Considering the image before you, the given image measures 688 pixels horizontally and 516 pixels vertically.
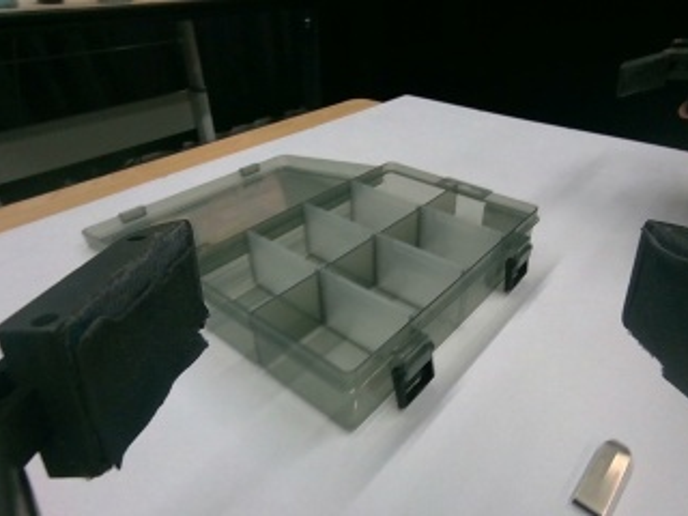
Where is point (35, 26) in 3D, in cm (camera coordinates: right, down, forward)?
(-62.5, -47.1, 100.1)

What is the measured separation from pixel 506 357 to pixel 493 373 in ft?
0.049

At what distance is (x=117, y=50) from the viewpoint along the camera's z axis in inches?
72.36

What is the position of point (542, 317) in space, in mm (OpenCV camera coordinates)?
(122, 36, 276)

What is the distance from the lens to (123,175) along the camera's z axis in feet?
1.719

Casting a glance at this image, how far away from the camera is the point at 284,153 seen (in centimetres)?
52.2

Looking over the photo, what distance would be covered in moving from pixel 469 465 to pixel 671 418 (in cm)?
10.4

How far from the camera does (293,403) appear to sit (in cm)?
23.2

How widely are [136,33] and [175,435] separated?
2.017m

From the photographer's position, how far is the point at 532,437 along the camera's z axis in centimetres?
20.7

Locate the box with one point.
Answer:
(357, 278)

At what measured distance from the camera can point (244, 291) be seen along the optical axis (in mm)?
307

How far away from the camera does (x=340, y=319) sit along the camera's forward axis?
262mm

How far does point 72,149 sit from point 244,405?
5.701ft

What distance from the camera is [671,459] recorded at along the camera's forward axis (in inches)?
7.57

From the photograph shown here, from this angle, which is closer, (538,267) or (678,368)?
(678,368)

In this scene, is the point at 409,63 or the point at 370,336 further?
the point at 409,63

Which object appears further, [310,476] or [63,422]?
[310,476]
